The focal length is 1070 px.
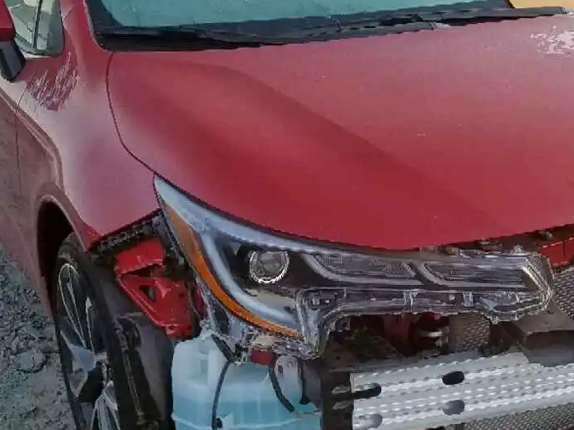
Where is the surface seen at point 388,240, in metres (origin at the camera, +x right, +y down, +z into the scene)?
(0.20, 0.05, 2.06)

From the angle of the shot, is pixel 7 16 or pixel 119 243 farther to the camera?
pixel 7 16

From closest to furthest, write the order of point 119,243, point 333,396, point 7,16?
point 333,396, point 119,243, point 7,16

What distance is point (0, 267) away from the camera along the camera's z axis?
458 centimetres

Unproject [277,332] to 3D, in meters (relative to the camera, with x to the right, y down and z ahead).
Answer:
(-0.02, 0.23, 2.08)

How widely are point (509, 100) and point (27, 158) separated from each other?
1.39 meters

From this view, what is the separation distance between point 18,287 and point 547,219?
2.77 meters

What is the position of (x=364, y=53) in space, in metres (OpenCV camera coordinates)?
(0.20, -0.42, 2.75)

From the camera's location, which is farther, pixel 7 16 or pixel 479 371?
pixel 7 16

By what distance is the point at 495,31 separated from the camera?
2.98 meters

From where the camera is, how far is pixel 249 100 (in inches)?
97.2

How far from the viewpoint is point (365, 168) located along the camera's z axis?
218cm

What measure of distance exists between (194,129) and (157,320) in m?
0.43

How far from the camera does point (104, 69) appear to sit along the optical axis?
2709 mm

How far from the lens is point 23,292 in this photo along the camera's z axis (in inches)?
170

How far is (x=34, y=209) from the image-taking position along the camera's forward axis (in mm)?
3036

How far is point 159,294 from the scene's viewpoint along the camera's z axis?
2.41 meters

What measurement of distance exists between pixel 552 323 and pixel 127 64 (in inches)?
48.6

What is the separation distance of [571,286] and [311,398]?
0.64 m

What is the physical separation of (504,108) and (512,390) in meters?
0.67

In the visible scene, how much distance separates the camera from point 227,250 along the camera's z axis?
7.06ft

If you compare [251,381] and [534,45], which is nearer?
[251,381]

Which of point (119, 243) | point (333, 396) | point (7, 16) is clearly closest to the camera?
point (333, 396)
